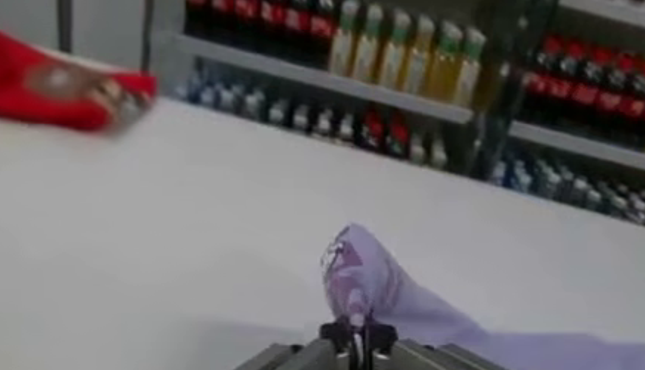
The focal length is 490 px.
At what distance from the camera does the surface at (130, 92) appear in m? Roughly 0.60 m.
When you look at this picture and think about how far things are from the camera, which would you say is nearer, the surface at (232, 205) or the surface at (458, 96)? The surface at (232, 205).
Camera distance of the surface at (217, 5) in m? Roughly 1.38 m.
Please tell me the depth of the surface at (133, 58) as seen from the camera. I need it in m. Roughly 2.15 m.
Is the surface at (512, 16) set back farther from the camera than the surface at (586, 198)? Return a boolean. False
